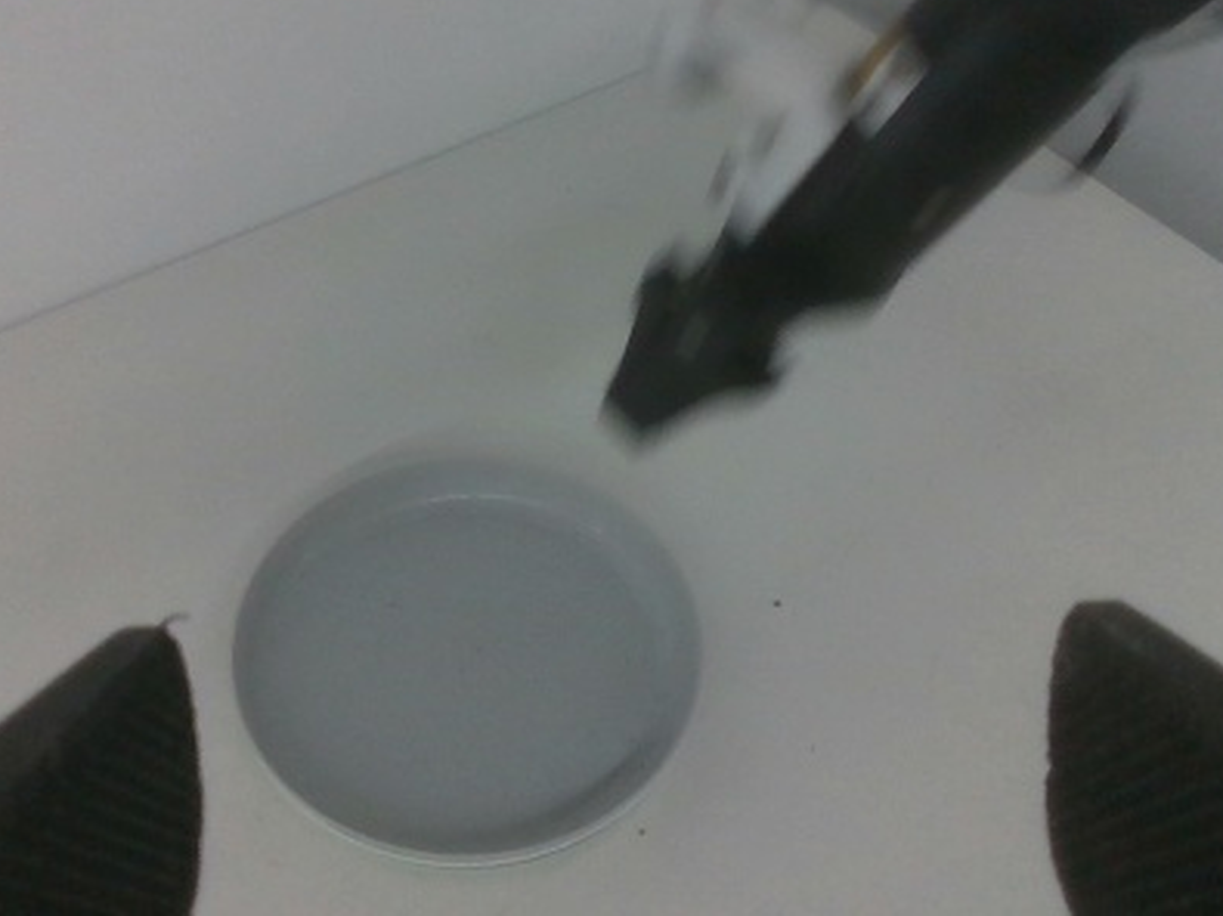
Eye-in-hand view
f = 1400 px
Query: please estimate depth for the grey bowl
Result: 60.6 cm
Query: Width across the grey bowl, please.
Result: 19.4 cm
